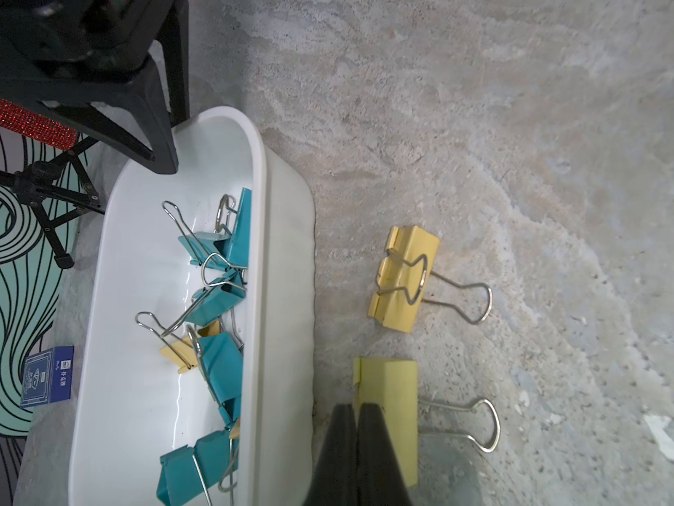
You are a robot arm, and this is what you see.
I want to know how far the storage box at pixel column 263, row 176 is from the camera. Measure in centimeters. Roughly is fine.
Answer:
Around 14 cm.
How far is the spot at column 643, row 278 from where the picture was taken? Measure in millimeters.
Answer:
It's about 107 mm away.
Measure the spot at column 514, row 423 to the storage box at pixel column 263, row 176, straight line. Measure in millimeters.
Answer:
Straight line: 160 mm.
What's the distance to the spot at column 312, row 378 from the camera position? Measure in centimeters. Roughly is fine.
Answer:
Around 18 cm.
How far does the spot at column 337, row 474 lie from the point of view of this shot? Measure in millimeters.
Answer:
Its depth is about 65 mm.
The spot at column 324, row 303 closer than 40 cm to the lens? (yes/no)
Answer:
Yes.
